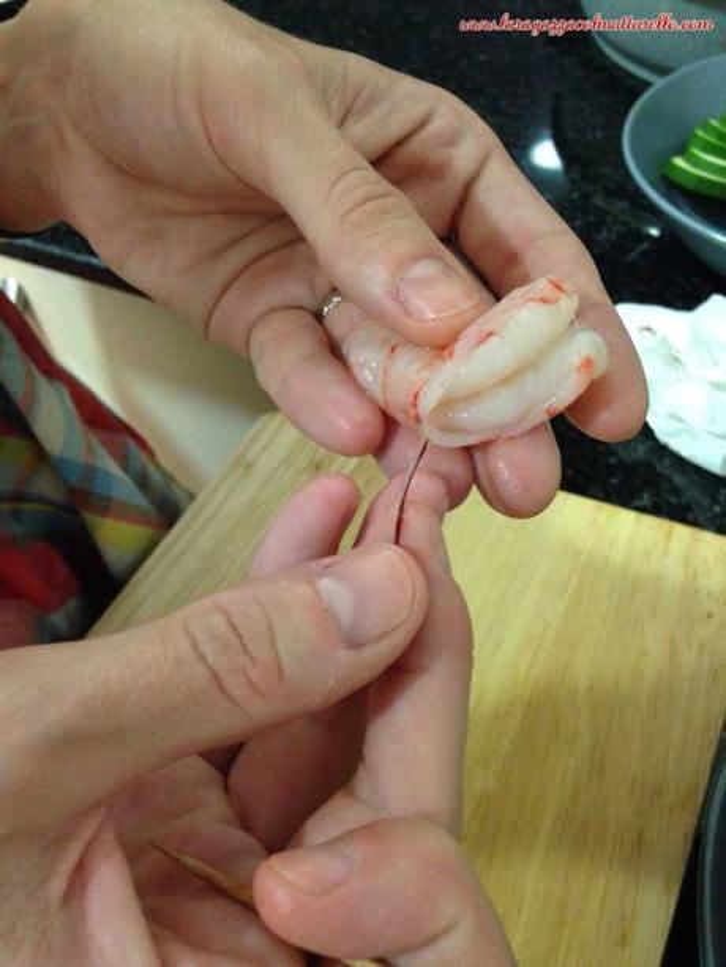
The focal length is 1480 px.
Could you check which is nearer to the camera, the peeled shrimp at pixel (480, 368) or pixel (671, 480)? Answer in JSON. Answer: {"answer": "peeled shrimp at pixel (480, 368)"}
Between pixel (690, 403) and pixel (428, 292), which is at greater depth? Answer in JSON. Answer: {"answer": "pixel (690, 403)"}
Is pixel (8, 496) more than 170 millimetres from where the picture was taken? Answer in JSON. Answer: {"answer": true}
